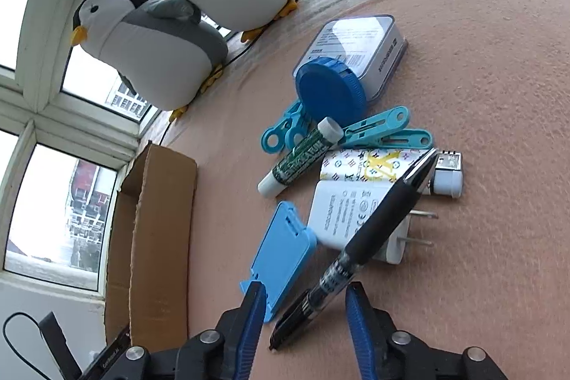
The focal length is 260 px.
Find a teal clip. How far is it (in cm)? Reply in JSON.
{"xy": [364, 133], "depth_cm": 12.8}
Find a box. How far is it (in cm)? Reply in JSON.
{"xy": [150, 234], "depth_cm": 20.7}
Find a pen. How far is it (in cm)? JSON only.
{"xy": [406, 191], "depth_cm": 8.7}
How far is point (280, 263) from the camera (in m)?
0.142
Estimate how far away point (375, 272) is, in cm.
12.7
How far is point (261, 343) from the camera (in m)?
0.162
